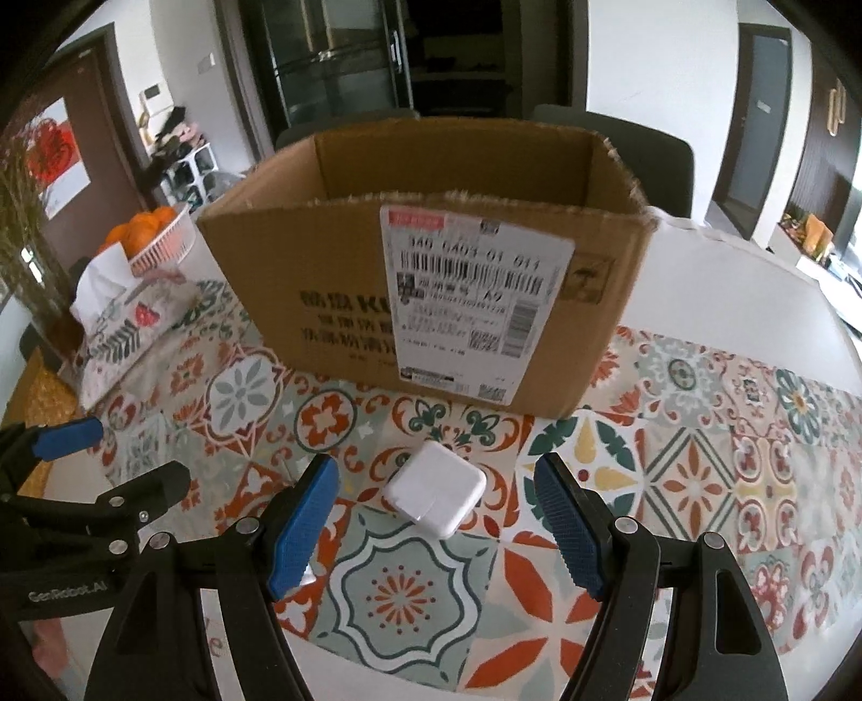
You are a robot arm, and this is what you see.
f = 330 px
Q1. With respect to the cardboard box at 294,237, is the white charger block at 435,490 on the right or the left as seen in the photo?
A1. right

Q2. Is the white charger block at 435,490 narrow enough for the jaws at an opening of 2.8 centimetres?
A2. no

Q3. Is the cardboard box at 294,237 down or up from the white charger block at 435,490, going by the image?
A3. up

